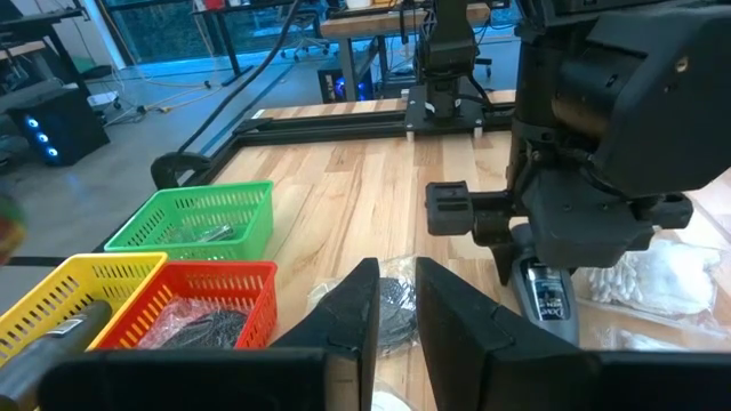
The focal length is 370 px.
(1) After going 3.6 inches forward, am I still short of the yellow bin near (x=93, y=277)?
Solution: yes
(2) What is the two-direction offset between the gripper axis and the yellow bin? Write numbers in words.
Solution: left by eleven inches, down by five inches
